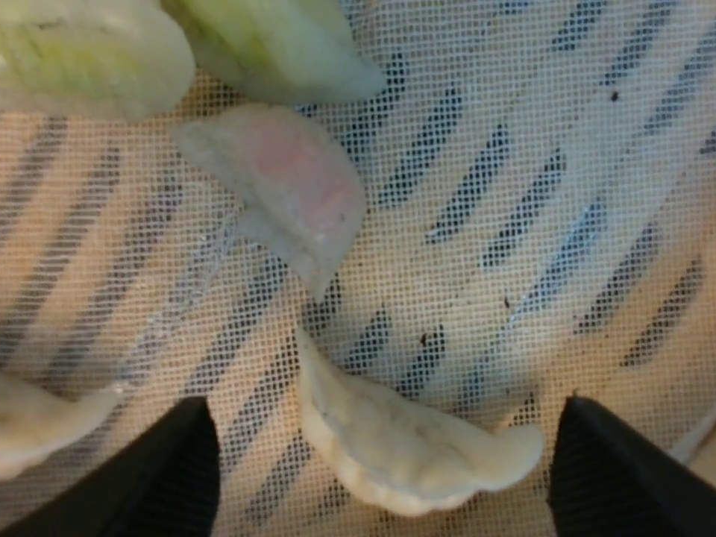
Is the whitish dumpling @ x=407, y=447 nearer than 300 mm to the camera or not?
yes
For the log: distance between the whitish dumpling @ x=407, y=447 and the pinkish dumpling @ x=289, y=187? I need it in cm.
5.8
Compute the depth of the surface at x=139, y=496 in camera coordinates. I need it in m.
0.083
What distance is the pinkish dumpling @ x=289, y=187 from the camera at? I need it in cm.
13.2
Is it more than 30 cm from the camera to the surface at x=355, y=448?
no
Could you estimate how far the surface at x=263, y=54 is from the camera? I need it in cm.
13.0
